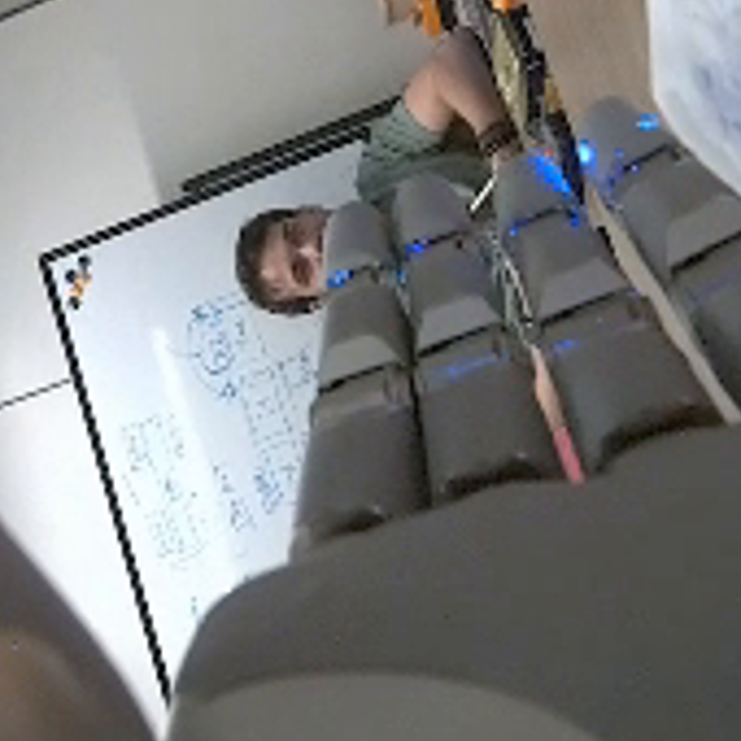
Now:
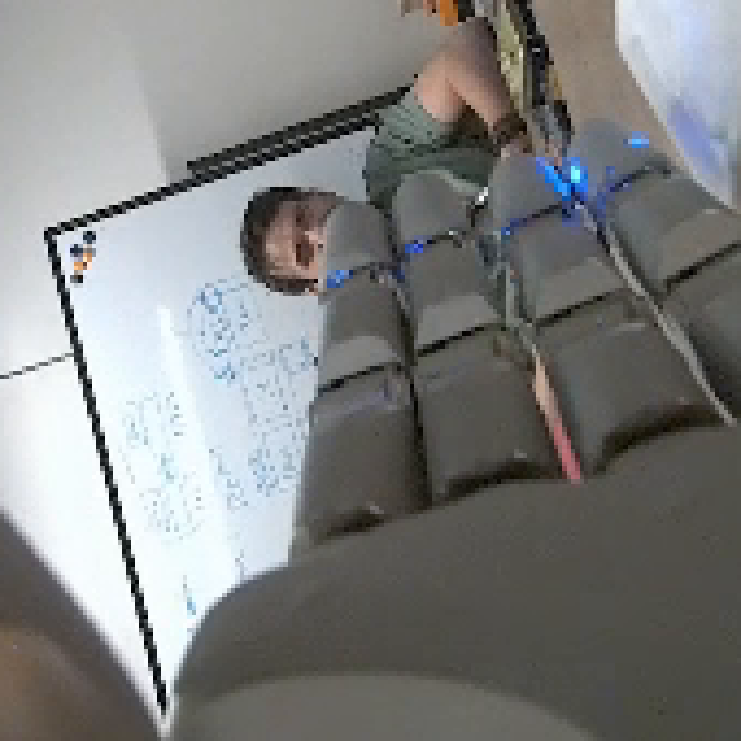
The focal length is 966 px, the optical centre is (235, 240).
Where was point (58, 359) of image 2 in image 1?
[57, 385]
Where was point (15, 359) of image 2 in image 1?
[14, 386]
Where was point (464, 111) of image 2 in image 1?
[453, 119]
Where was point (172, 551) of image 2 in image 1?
[178, 573]
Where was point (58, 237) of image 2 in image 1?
[53, 263]
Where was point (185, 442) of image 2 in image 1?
[188, 462]
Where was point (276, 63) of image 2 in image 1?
[263, 80]
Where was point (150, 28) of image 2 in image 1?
[136, 51]
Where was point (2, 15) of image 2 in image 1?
out of view
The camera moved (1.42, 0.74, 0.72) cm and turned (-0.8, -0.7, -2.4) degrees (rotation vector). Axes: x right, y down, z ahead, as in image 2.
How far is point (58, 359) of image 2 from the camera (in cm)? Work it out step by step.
Match in image 1: (57, 385)
Lens distortion: small, but non-square pixels can throw off triangulation
Estimated depth: about 232.8 cm
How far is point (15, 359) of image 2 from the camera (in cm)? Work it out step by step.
Match in image 1: (14, 386)
Lens distortion: small, but non-square pixels can throw off triangulation
Estimated depth: about 243.3 cm
